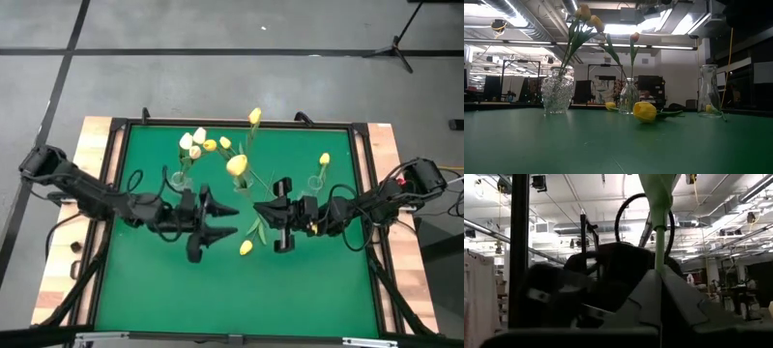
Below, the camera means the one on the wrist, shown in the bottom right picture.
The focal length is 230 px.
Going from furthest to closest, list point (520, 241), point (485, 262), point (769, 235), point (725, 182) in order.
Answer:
point (769, 235) → point (725, 182) → point (485, 262) → point (520, 241)

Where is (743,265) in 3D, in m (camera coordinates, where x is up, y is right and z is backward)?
(-0.117, 2.887, -5.209)

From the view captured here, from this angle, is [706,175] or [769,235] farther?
[769,235]

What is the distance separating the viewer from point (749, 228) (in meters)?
5.141

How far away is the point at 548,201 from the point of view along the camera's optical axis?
14.490ft

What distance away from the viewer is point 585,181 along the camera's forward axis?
3809 millimetres

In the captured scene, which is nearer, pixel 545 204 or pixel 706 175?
pixel 706 175

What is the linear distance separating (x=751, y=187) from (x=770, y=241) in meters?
1.754

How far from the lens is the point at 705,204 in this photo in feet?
15.357

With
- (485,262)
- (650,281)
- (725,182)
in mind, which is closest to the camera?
(650,281)

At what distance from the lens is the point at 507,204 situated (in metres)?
4.165

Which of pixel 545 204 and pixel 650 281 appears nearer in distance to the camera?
pixel 650 281

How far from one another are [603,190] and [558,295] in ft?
13.478

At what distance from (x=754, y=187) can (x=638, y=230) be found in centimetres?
244.2

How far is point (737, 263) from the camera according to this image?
17.166 feet

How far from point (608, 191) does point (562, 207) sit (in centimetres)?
107.0

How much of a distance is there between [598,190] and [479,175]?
1.838 m

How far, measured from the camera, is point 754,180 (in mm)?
3837

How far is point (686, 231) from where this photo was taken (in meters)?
5.417

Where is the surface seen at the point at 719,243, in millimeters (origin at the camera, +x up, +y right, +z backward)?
(402, 2378, -5291)

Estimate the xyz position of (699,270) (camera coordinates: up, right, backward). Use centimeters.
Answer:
(-21.3, 189.5, -532.9)

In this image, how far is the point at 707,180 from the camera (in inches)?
150.19

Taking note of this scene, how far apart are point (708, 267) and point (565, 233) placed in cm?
341.2
